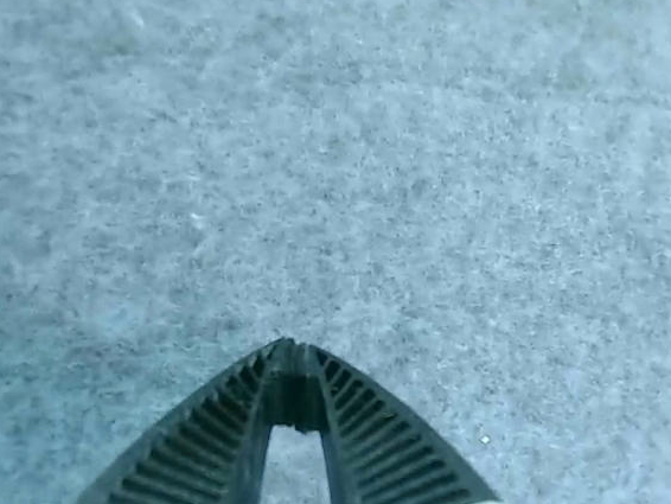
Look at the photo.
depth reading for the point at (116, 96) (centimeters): 16.0
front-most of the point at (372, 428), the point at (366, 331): point at (372, 428)
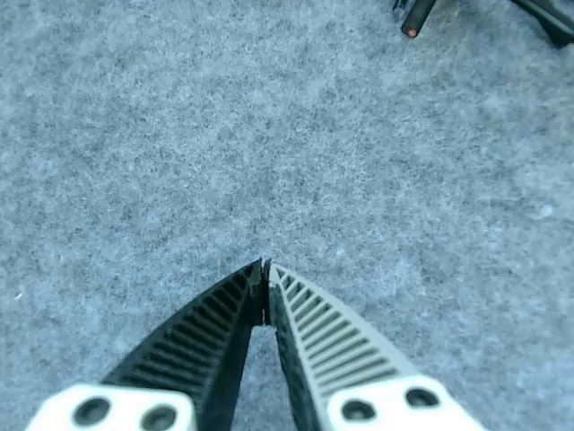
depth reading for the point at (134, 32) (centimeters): 14.8
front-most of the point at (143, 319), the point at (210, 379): point at (210, 379)
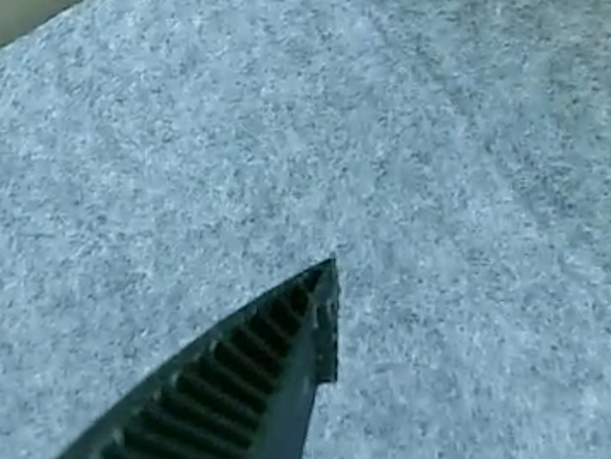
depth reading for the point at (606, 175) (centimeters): 19.0
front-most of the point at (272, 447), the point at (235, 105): point at (272, 447)
